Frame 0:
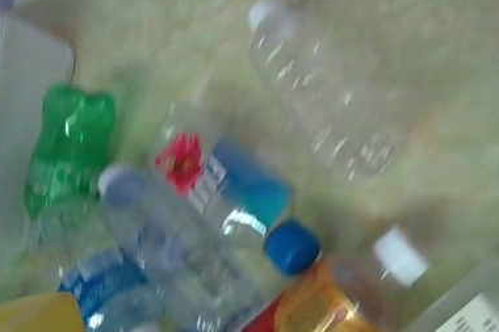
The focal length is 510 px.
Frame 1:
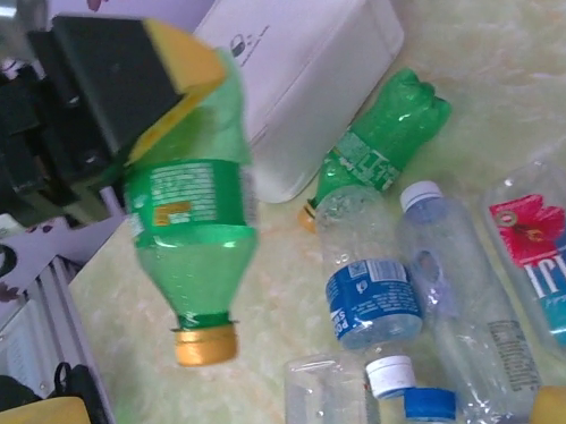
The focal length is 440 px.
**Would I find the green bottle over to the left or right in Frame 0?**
Left

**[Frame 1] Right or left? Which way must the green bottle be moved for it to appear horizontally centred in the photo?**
Left

